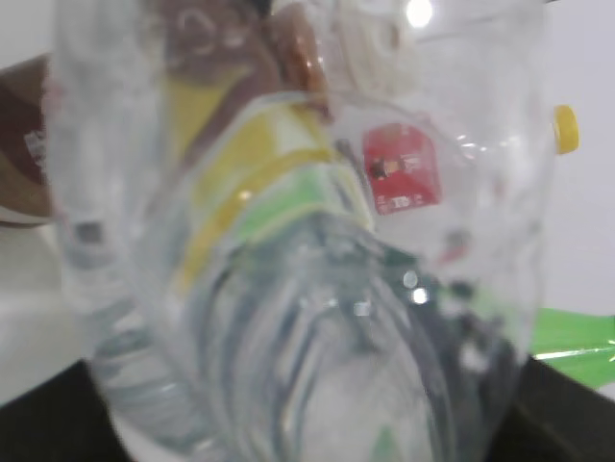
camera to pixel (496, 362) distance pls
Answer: It's 81 millimetres away.
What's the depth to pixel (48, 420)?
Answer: Estimated at 64 millimetres.
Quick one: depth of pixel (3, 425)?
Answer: That's 62 millimetres.
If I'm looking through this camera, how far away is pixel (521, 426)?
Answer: Approximately 61 millimetres.
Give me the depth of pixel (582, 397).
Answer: 70 millimetres or so.
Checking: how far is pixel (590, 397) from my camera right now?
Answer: I'd estimate 68 millimetres.
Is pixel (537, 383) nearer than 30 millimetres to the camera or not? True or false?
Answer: false
